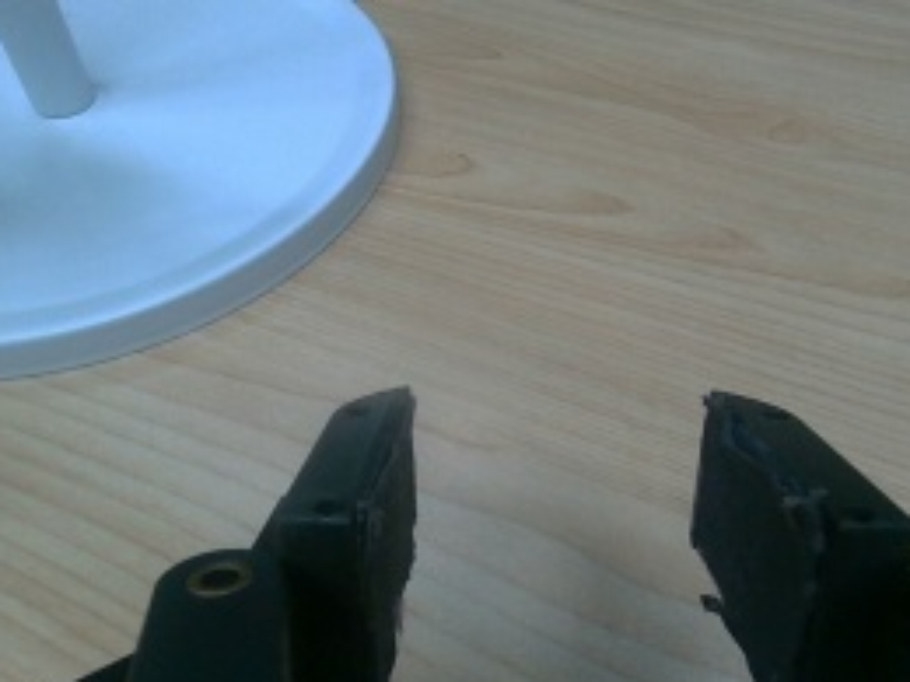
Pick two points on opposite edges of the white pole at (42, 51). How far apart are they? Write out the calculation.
Physical size ≈ 1.9 cm
Endpoints: (11, 65), (69, 39)
Apparent size = √((69 − 11)² + (65 − 39)²) = 64 px
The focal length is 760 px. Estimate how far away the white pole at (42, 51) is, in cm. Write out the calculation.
Depth = focal length × physical size / apparent size = 760 × 1.9 / 64 = 22.6 cm
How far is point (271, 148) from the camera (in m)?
0.225
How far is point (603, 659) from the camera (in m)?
0.149
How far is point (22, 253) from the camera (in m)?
0.200
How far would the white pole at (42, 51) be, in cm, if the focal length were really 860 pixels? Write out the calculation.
Depth = focal length × physical size / apparent size = 860 × 1.9 / 64 = 25.5 cm
